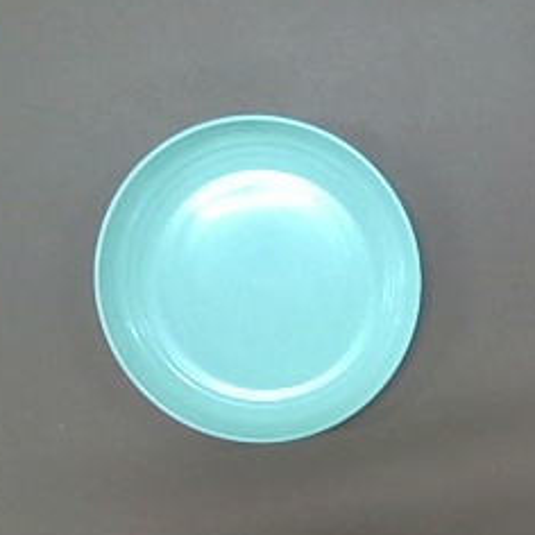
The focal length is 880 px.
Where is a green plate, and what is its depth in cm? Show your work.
Position in the image: (259, 279)
Edge pixels: (257, 116), (257, 443)
Span in the image = 443 - 116 = 327 px
Physical span ≈ 19.8 cm
Distance from the camera = focal length * physical span / span in the image = 880 * 19.8 / 327 = 53.3 cm
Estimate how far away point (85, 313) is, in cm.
55.9
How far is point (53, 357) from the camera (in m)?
0.56
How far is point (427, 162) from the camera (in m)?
0.55
